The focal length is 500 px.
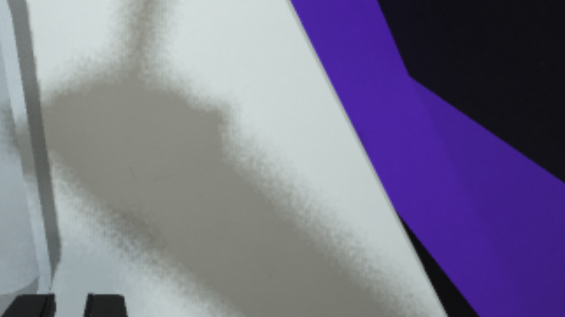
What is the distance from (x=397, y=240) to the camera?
0.293 meters

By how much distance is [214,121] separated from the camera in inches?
9.22

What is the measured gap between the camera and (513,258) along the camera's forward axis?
63.49 inches

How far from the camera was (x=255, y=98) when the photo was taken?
9.21 inches

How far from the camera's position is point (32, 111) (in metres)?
0.195

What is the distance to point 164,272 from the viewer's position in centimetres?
26.8
